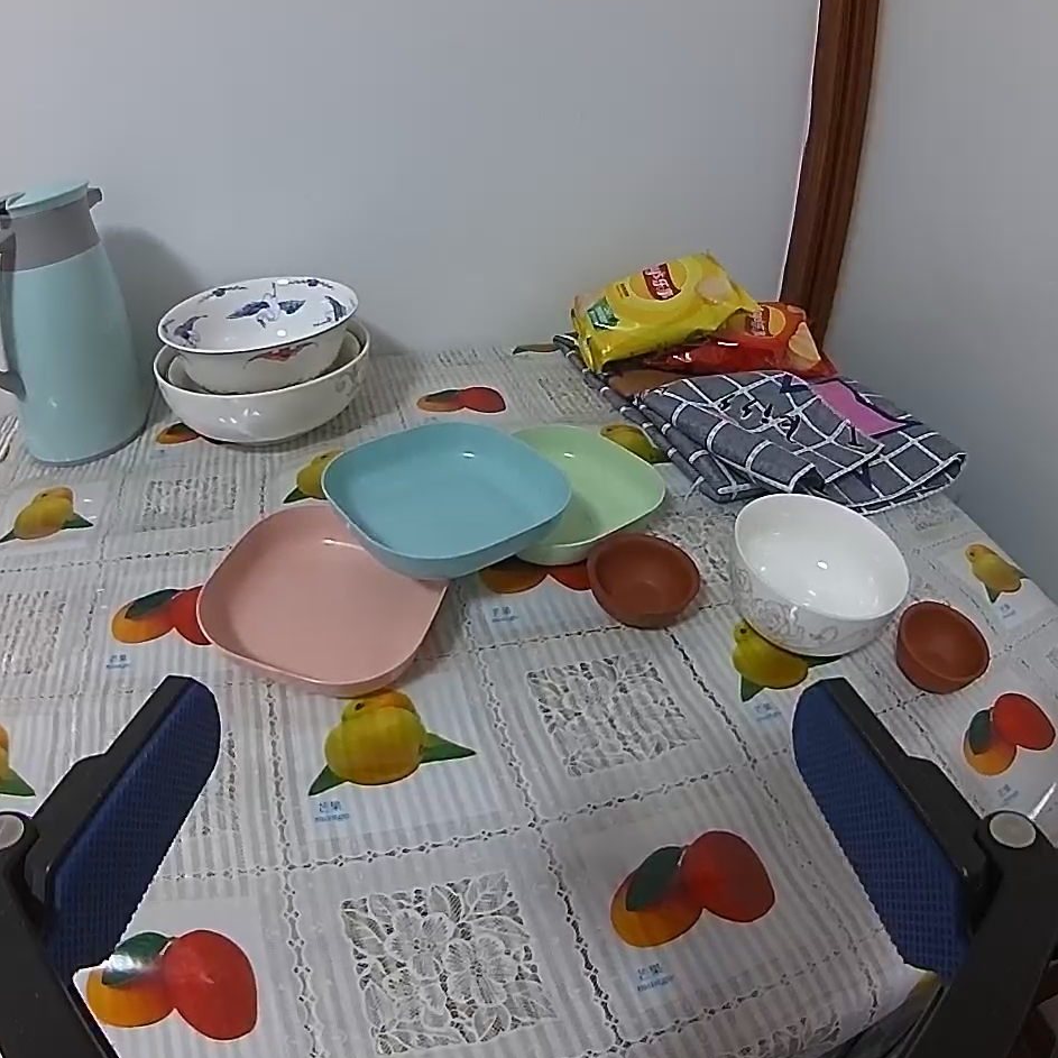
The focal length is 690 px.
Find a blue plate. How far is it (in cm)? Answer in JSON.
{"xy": [441, 499], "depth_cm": 46.1}
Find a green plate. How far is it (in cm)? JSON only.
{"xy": [616, 489], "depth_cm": 53.2}
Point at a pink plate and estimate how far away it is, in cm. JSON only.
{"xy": [297, 600], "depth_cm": 41.6}
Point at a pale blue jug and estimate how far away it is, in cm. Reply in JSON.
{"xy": [73, 378], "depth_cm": 49.5}
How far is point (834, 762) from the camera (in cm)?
9.5
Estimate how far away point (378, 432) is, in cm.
58.5
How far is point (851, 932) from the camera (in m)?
0.25
